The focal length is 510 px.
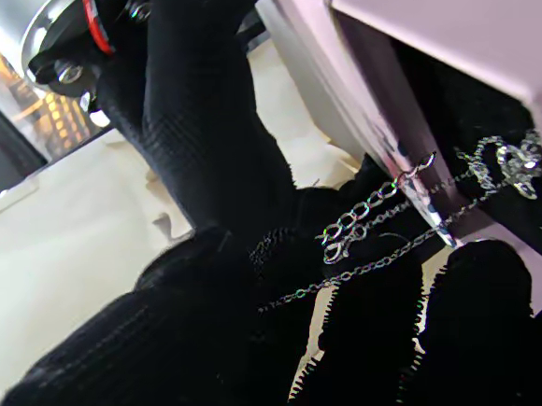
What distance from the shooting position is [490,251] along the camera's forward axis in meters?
0.109

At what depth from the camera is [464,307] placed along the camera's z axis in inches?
3.98

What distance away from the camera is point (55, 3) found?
0.589ft

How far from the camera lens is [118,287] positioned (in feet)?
2.543

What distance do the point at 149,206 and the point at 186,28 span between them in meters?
0.769

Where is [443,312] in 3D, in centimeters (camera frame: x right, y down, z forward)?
(3.5, 2.2, 10.2)

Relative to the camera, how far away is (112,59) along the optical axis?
7.38 inches

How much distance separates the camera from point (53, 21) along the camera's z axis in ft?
0.594

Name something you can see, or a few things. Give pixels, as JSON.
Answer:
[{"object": "silver necklace", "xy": [520, 162]}]

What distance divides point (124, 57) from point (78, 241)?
763 mm

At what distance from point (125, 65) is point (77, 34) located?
2.0 centimetres

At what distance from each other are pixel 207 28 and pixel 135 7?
1.90 inches

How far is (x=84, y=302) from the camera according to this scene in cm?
77.3

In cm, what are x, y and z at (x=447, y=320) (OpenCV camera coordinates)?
(3.5, 2.4, 10.1)

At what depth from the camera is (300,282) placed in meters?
0.109
